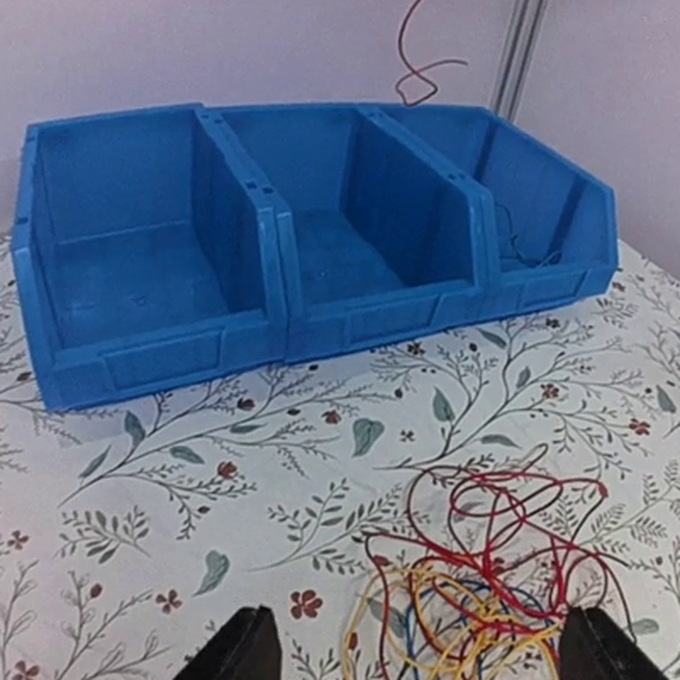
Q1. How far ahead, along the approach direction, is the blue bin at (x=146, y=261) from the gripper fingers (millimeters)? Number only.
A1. 359

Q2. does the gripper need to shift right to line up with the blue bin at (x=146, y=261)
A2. no

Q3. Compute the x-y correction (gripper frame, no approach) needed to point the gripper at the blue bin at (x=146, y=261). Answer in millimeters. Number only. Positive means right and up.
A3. -225, -40

